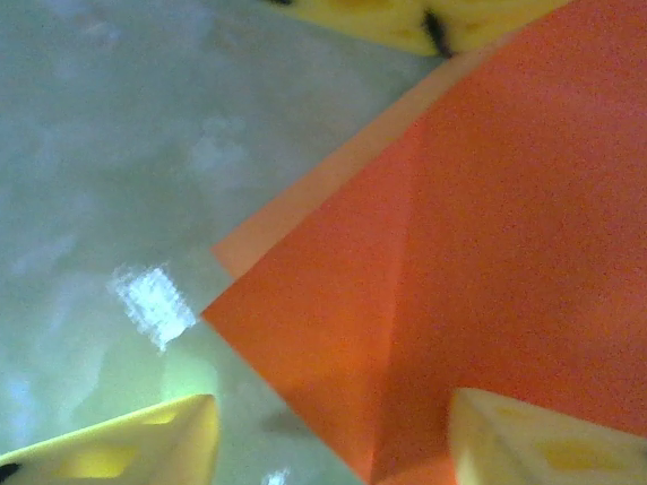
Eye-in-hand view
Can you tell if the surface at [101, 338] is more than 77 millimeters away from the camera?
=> Yes
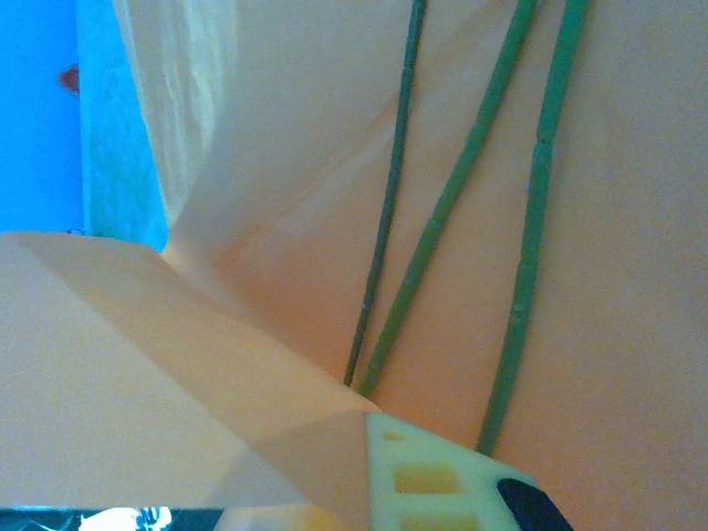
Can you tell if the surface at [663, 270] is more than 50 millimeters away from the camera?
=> Yes
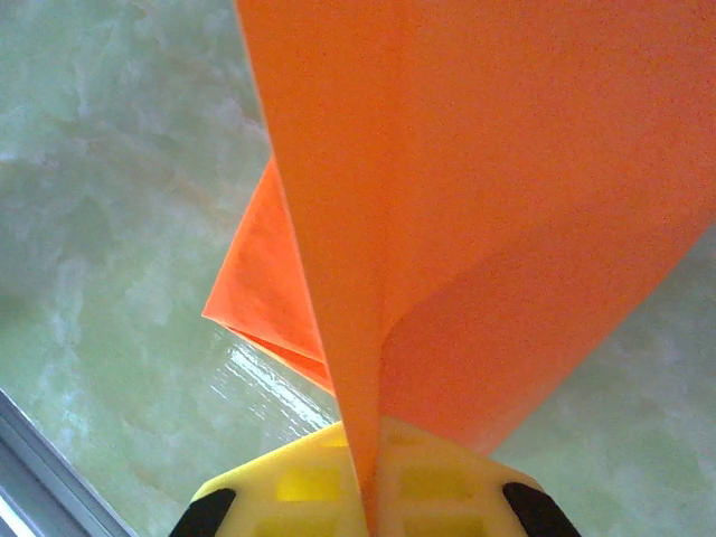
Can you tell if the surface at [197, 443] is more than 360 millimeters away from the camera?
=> No
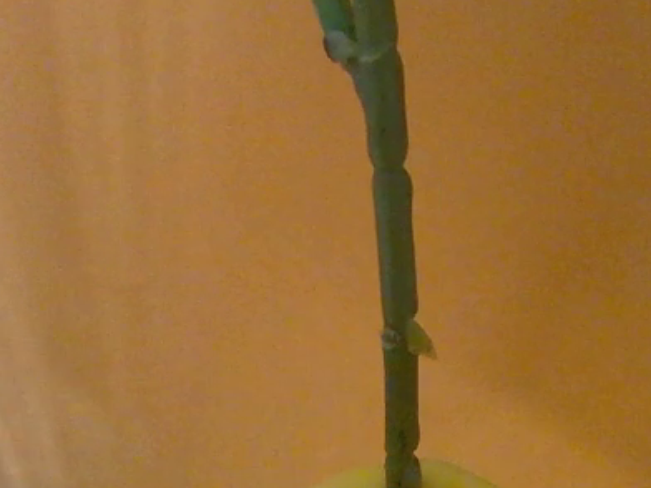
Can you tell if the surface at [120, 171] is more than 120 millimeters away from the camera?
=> Yes
